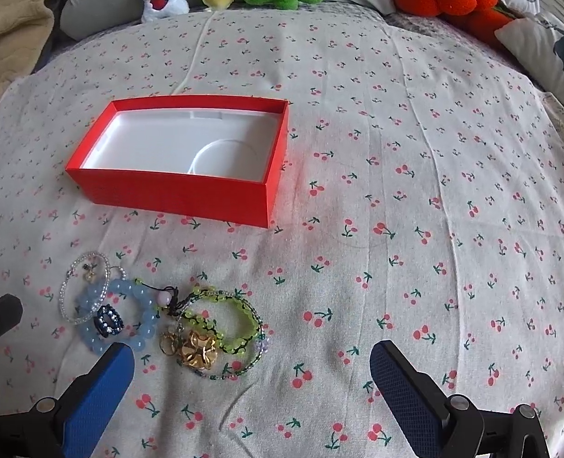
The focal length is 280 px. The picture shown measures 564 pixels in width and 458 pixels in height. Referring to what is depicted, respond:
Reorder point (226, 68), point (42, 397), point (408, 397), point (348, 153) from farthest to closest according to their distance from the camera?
point (226, 68) → point (348, 153) → point (42, 397) → point (408, 397)

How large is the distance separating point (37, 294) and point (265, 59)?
0.38m

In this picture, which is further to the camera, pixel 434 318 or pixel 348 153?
pixel 348 153

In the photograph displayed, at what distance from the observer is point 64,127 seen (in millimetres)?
301

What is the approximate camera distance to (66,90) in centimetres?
35.4

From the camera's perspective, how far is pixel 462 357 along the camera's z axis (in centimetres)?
16.2

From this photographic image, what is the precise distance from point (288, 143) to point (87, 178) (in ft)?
0.62

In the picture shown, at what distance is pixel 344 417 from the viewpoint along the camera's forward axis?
14.3cm

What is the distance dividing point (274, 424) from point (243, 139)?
21.0 centimetres

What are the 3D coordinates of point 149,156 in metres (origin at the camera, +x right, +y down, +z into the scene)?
(-0.111, -0.065, 0.217)

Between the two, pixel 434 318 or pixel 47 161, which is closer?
pixel 434 318

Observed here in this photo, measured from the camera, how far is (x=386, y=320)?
17.8 cm

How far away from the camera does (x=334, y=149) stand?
0.862 feet

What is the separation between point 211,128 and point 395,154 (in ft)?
0.57

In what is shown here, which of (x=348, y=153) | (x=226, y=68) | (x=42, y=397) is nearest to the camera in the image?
(x=42, y=397)

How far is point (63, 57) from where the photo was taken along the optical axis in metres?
0.37

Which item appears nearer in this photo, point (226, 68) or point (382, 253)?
point (382, 253)

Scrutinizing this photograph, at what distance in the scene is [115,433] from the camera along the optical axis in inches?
5.08

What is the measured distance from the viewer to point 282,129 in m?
0.21

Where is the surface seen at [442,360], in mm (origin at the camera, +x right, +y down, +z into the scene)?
(118, 89, 163)

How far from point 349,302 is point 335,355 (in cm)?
3.7

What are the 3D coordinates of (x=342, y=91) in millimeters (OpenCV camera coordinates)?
(77, -172, 316)

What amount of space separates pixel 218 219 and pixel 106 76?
357mm
